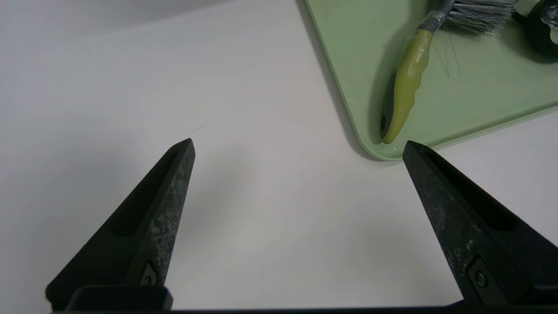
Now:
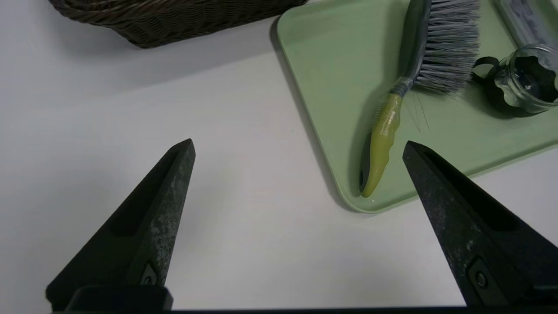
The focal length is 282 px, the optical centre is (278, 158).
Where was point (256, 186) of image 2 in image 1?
[268, 129]
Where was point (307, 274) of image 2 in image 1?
[322, 223]
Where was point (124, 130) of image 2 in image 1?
[125, 68]
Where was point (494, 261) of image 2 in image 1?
on the gripper
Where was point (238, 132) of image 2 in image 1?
[249, 72]
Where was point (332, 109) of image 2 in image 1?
[353, 49]
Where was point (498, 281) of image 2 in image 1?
on the gripper
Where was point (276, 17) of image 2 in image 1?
out of view
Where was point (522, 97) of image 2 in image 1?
out of view
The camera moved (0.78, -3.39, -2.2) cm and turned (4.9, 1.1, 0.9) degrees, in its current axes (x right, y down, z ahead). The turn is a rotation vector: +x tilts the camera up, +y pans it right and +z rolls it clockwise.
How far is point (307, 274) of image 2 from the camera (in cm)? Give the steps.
In image 1: (322, 223)
Lens distortion: small
Without the rotation = (322, 223) rotated by (-4.9, -1.1, -0.9) degrees = (319, 248)
Shift in y = 248 − 274 = -26 px
Pixels from centre = 248 − 158 = 90 px
Depth = (focal length × move down − pixels from centre × move ahead) / shift = (282 × (-3.39) − 90 × (-2.2)) / (-26) = (-955.98 − (-198)) / (-26) = -757.98 / (-26) = 29.2 cm
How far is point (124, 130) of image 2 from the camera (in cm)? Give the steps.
In image 1: (125, 68)
Lens distortion: small
Without the rotation = (125, 68) rotated by (-4.9, -1.1, -0.9) degrees = (120, 96)
Shift in y = 96 − 130 = -34 px
Pixels from centre = 96 − 158 = -62 px
Depth = (focal length × move down − pixels from centre × move ahead) / shift = (282 × (-3.39) − (-62) × (-2.2)) / (-34) = (-955.98 − 136.4) / (-34) = -1092.38 / (-34) = 32.1 cm
